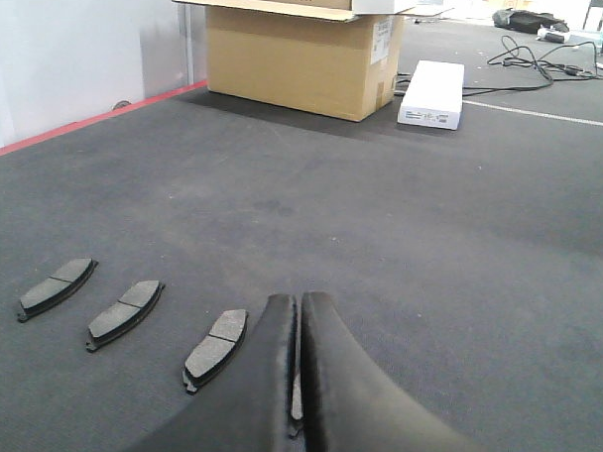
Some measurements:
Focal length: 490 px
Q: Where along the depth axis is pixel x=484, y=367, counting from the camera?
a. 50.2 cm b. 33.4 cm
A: a.
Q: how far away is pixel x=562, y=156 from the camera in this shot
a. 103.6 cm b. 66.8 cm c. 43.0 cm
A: a.
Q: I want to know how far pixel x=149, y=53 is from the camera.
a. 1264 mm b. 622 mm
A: a.
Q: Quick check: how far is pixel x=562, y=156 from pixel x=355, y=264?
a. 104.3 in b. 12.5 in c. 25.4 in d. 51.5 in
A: c.
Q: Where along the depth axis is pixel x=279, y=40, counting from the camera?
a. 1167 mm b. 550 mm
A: a.
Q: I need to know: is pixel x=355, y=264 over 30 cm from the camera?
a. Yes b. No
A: a.
